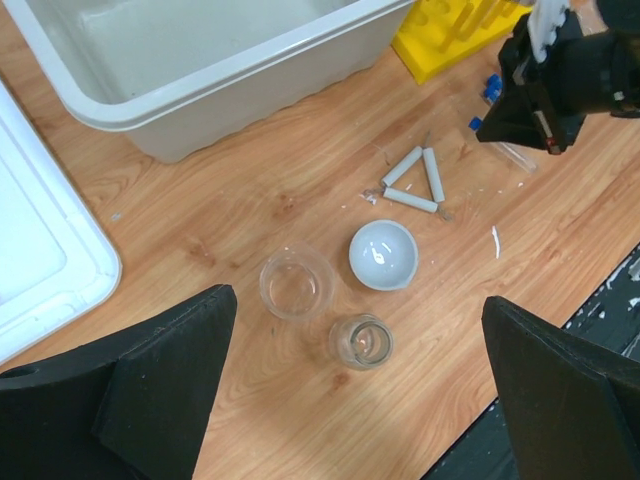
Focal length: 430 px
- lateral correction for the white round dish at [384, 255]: Right
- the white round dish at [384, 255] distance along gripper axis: 7 in
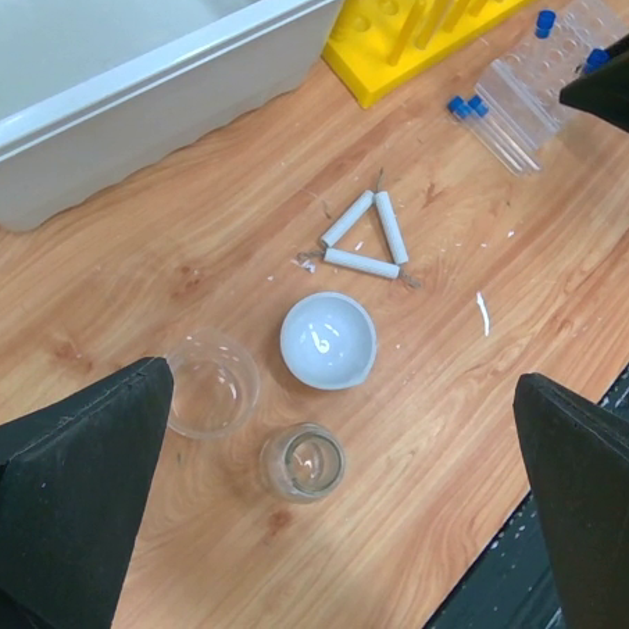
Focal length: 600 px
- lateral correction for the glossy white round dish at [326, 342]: Left
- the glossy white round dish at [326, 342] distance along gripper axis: 6 in
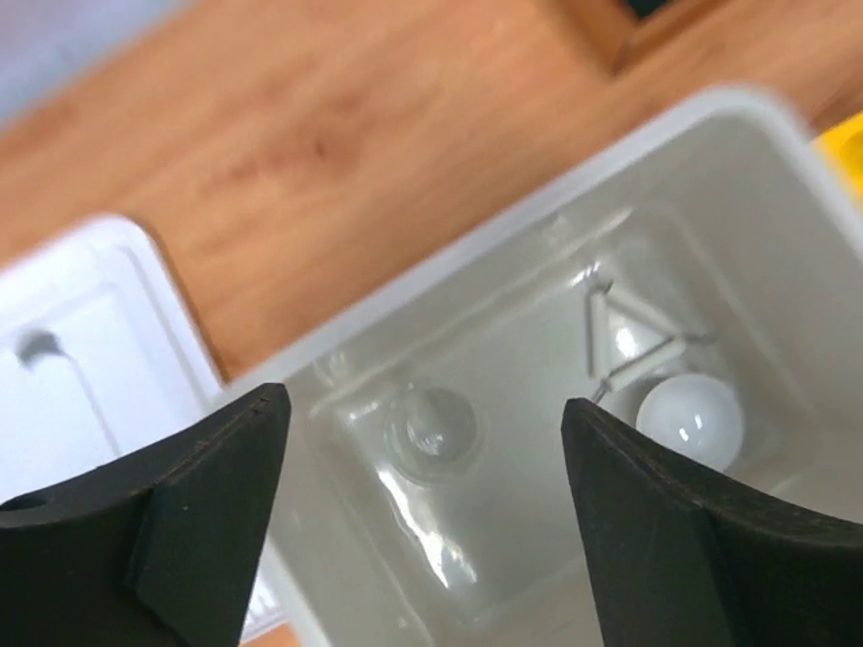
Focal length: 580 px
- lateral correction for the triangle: Right
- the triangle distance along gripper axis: 6 in
